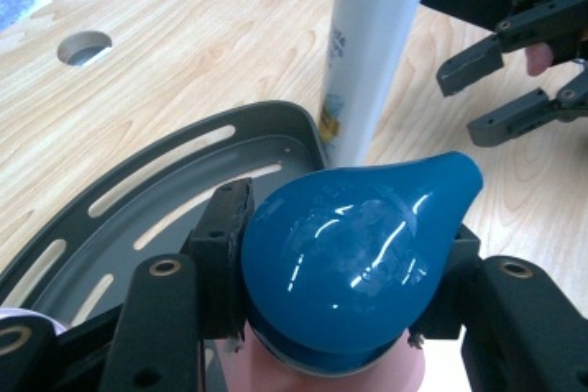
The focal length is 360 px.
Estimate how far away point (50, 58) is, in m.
0.33
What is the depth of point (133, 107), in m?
0.30
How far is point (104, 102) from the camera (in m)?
0.30
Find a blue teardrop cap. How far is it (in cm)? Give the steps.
Location: (350, 233)
Endpoints: (243, 276), (450, 247)
Apparent size = sqrt((450 - 243)**2 + (276 - 247)**2) = 209 px
Actual size ~ 4.4 cm
Distance = focal length * actual size / apparent size = 360 * 4.4 / 209 = 7.6 cm
